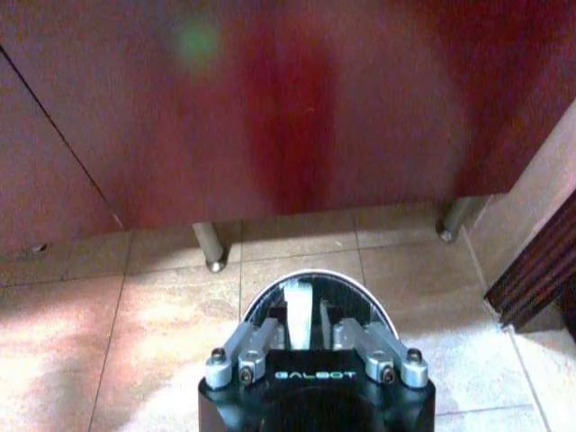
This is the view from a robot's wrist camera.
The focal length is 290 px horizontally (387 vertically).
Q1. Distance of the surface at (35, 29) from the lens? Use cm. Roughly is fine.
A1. ~33 centimeters

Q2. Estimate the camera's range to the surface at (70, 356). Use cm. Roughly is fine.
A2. ~67 centimeters

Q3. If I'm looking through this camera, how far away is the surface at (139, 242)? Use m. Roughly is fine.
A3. ~0.81 meters

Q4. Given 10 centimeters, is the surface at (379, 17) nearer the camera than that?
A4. no

